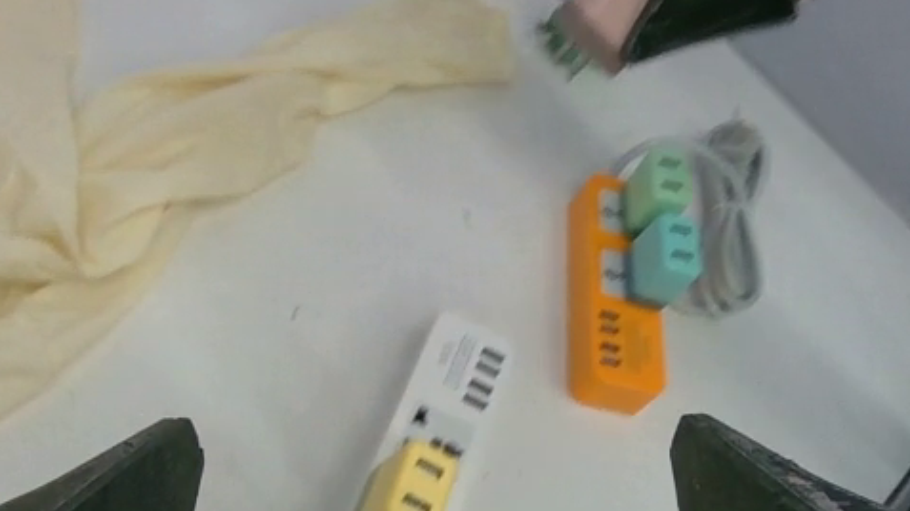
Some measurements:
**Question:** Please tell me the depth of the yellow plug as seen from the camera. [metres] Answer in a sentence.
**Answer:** The range from the camera to the yellow plug is 0.336m.

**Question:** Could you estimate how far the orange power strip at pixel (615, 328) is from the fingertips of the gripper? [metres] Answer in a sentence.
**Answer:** From the fingertips, the distance to the orange power strip at pixel (615, 328) comes to 0.352m.

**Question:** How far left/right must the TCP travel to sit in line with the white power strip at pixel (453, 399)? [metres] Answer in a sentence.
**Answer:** In the left-right direction, the white power strip at pixel (453, 399) is displaced from the claw by 0.007m to the right.

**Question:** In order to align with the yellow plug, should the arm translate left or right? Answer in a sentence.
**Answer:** The yellow plug is positioned to the gripper's left.

